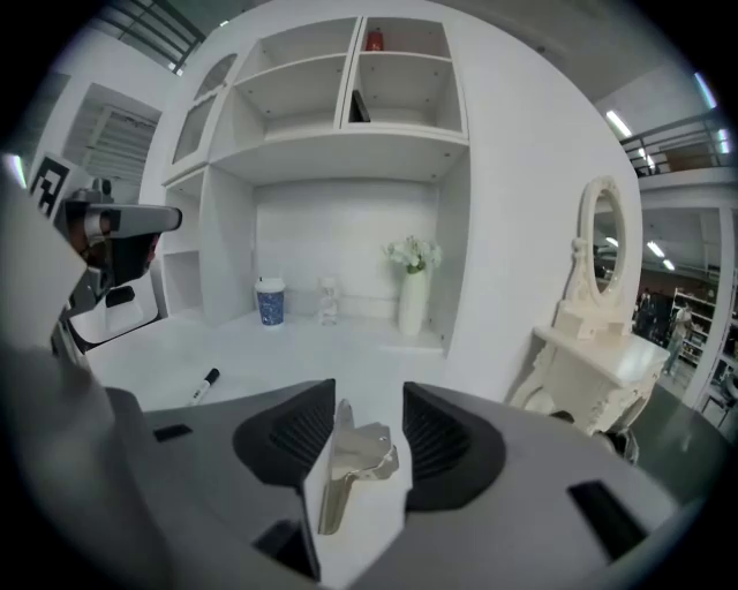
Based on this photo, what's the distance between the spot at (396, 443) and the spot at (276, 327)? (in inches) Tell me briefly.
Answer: I'd say 17.7 inches.
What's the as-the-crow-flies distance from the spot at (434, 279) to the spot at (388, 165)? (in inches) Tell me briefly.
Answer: It's about 14.7 inches.
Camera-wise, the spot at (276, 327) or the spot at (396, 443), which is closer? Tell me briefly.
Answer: Looks like the spot at (396, 443).
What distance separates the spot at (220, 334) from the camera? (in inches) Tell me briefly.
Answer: Looks like 15.8 inches.
